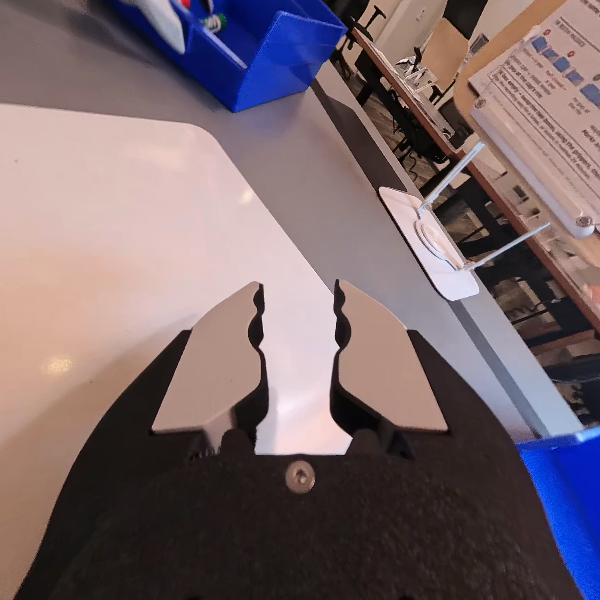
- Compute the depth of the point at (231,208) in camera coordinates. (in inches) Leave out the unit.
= 8.8
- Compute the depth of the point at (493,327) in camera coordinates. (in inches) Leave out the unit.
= 16.5
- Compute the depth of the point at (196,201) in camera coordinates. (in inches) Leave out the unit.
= 8.1
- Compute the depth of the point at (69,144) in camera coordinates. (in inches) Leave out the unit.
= 6.7
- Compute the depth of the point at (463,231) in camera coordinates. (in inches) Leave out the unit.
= 127.4
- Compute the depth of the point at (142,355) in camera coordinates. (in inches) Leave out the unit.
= 5.3
